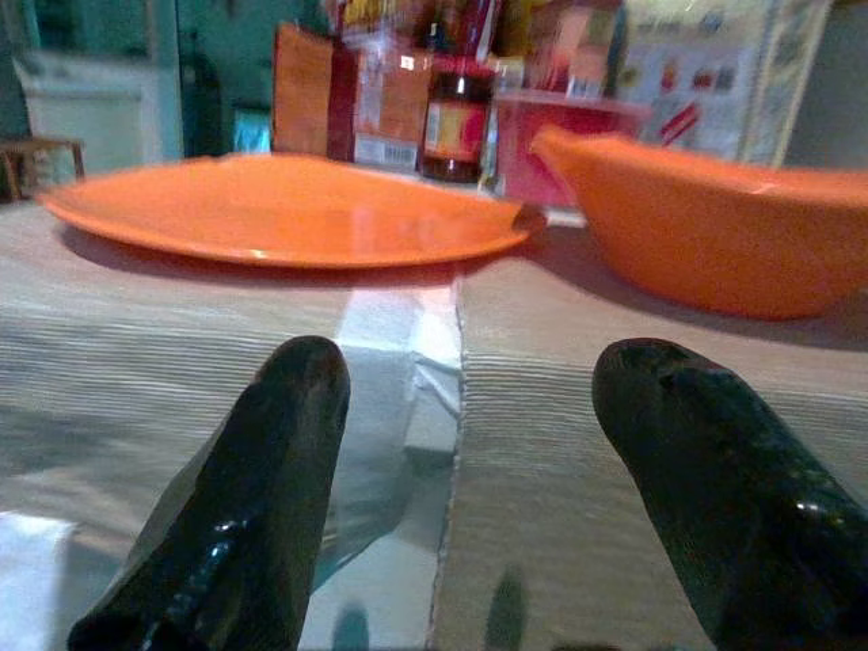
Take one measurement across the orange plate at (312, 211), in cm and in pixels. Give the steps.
True size: about 21.4 cm
Edge pixels: (42, 203), (542, 219)
Size in the image = sqrt((542 - 42)^2 + (219 - 203)^2) = 500 px
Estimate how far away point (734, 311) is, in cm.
21.9
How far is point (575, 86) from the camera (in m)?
0.446
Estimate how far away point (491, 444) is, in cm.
17.2
